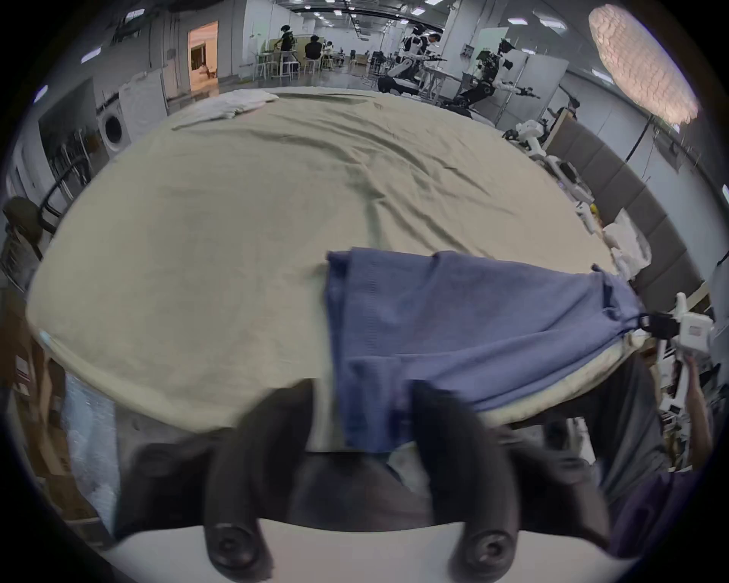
**Question:** How much further from the camera does pixel <517, 222> appear to be than pixel <466, 320>?
**Answer:** about 0.105 m

**Question:** Work out how far pixel <310, 303> is from the camera's viewpoint.
**Answer:** about 0.161 m

**Question:** Which of these is closer to the viewer: pixel <417, 193> or pixel <432, 261>?
**Answer:** pixel <432, 261>

